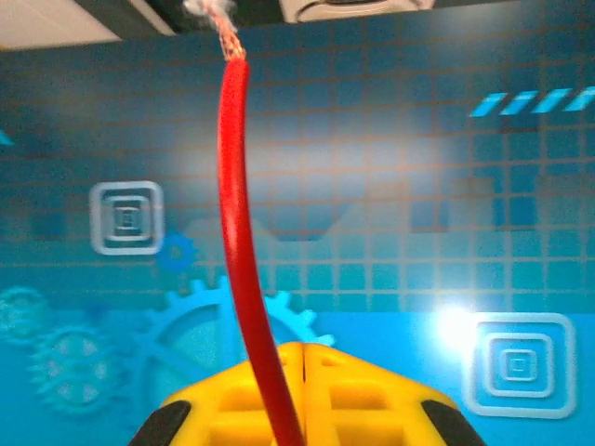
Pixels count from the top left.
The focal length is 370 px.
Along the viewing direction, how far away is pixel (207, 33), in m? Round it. Maybe 0.43 m.
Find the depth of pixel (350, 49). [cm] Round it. 41 cm, roughly.
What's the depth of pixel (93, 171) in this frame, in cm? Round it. It's roughly 46 cm from the lens.
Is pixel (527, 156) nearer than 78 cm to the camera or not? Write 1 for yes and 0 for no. 1
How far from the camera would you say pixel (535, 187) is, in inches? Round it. Roughly 15 in from the viewpoint.
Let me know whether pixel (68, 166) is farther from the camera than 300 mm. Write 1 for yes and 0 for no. 1
